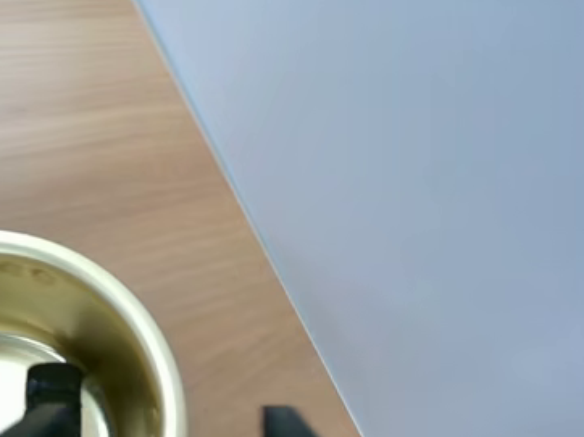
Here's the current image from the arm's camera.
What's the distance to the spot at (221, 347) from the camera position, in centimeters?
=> The distance between the lens and the spot at (221, 347) is 36 centimeters.
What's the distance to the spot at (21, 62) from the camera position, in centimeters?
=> The distance between the lens and the spot at (21, 62) is 42 centimeters.
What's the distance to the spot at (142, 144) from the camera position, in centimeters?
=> The distance between the lens and the spot at (142, 144) is 42 centimeters.
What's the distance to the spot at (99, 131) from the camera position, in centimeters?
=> The distance between the lens and the spot at (99, 131) is 41 centimeters.
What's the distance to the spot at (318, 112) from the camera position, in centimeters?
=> The distance between the lens and the spot at (318, 112) is 34 centimeters.
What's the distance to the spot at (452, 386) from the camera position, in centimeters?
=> The distance between the lens and the spot at (452, 386) is 30 centimeters.
